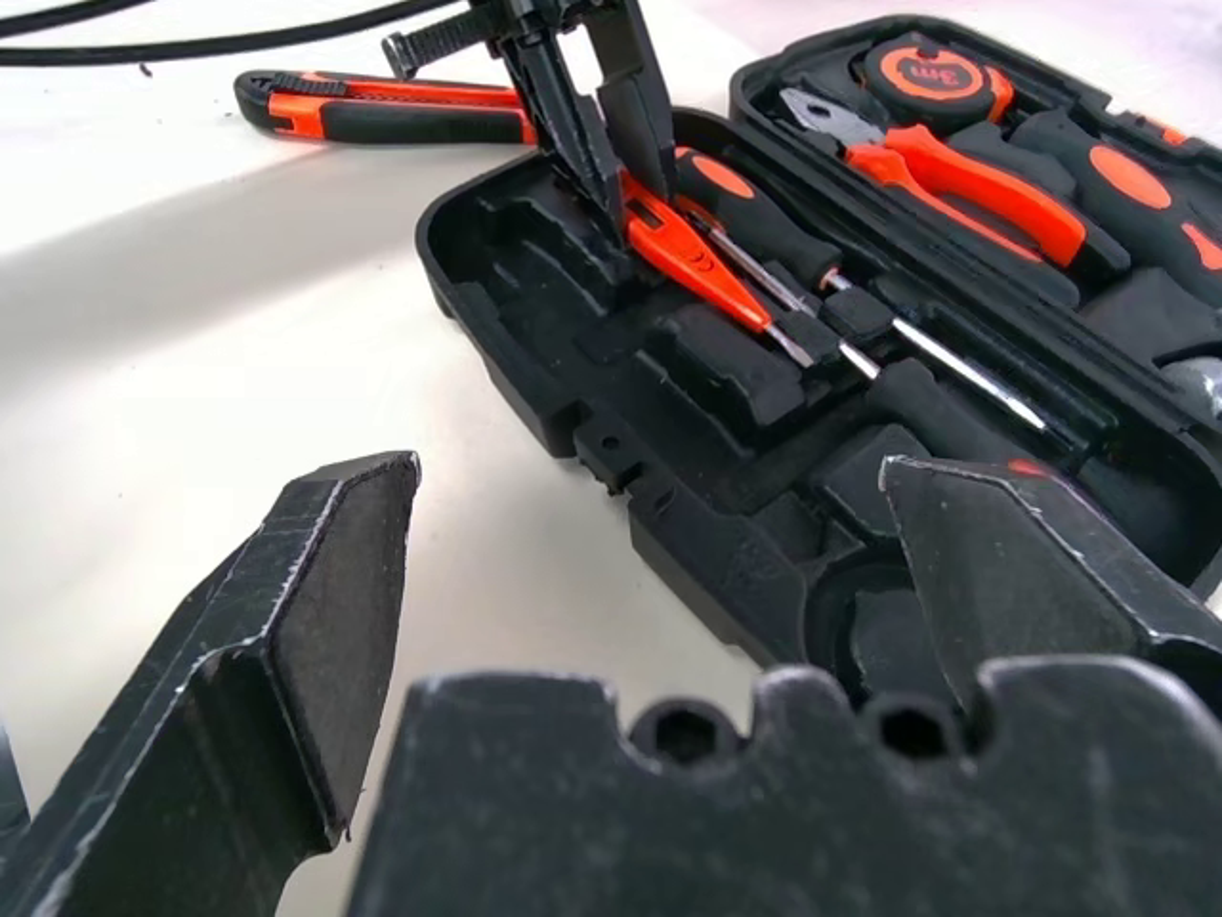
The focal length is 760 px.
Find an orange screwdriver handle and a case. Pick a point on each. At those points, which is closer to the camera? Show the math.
Orange screwdriver handle: at (663, 237), depth ≈ 25.8 cm
Case: at (745, 457), depth ≈ 23.3 cm
Compare the depths: 23.3 < 25.8
Answer: case
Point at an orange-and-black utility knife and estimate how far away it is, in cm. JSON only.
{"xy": [316, 106], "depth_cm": 32.2}
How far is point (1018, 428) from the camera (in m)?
0.229
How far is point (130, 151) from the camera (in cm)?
31.8
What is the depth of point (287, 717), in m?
0.061
